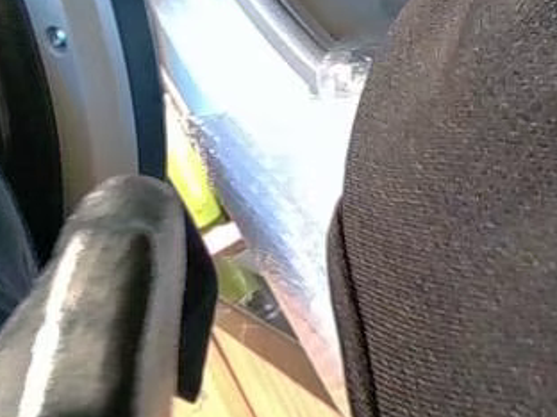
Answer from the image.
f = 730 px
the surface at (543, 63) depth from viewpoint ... 9.1 centimeters.
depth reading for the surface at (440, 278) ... 9.4 centimeters.
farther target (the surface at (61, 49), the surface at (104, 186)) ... The surface at (61, 49).
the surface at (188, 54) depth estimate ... 28.3 centimeters.
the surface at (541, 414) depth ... 7.0 centimeters.
